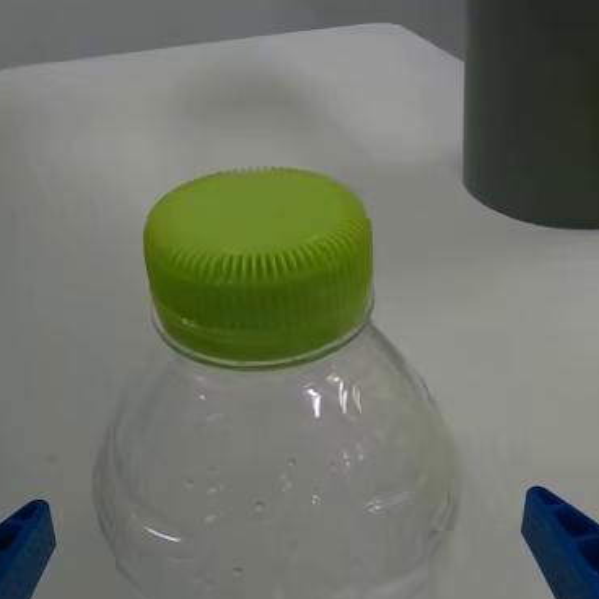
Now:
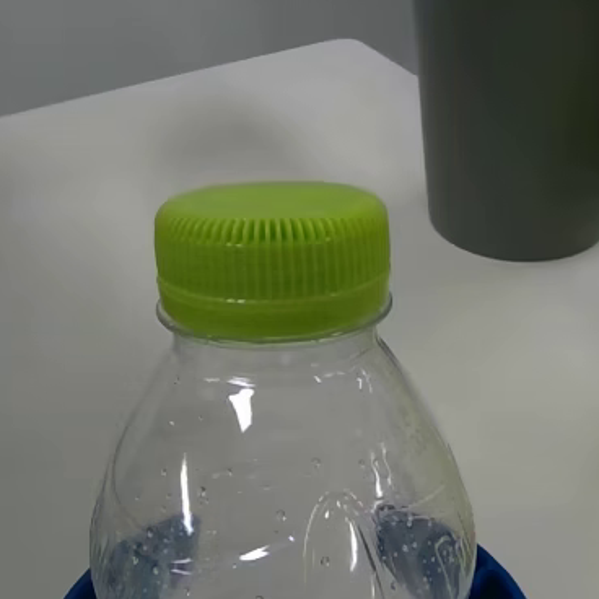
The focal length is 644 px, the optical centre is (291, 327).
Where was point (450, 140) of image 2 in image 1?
[495, 86]
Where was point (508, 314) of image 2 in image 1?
[546, 280]
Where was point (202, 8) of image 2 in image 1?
[242, 0]
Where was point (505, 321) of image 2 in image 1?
[542, 286]
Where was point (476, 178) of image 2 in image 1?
[520, 129]
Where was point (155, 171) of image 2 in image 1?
[173, 124]
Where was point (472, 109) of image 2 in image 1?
[524, 46]
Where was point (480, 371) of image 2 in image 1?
[512, 334]
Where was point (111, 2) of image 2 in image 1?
out of view
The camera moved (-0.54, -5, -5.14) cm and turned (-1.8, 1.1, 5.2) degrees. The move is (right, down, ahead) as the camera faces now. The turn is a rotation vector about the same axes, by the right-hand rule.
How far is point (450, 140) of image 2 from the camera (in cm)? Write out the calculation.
Match in image 1: (495, 86)
Lens distortion: small
Without the rotation = (495, 86) rotated by (1.8, -1.1, -5.2) degrees = (460, 47)
Shift in y = 47 − 140 = -93 px
Pixels from centre = 47 − 327 = -280 px
Depth = (focal length × move down − pixels from centre × move ahead) ÷ shift = (644 × (-5) − (-280) × (-5.14)) ÷ (-93) = (-3220 − 1439.2) ÷ (-93) = -4659.2 ÷ (-93) = 50.1 cm
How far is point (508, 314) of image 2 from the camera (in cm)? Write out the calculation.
Match in image 1: (546, 280)
Lens distortion: small
Without the rotation = (546, 280) rotated by (1.8, -1.1, -5.2) degrees = (526, 238)
Shift in y = 238 − 314 = -76 px
Pixels from centre = 238 − 327 = -89 px
Depth = (focal length × move down − pixels from centre × move ahead) ÷ shift = (644 × (-5) − (-89) × (-5.14)) ÷ (-76) = (-3220 − 457.46) ÷ (-76) = -3677.46 ÷ (-76) = 48.4 cm
